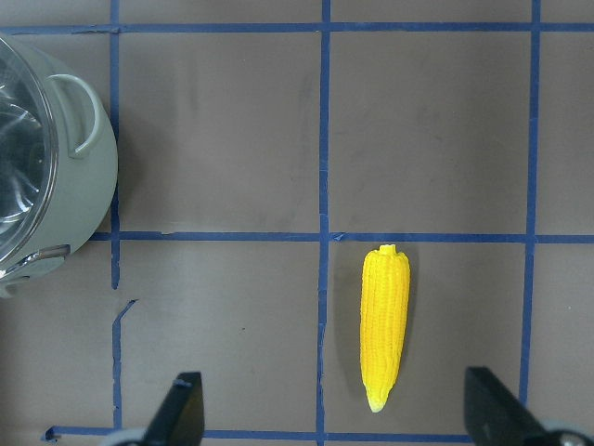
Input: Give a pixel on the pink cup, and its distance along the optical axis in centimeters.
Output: I can't answer that: there isn't a pink cup in the photo.
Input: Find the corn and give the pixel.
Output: <385, 326>
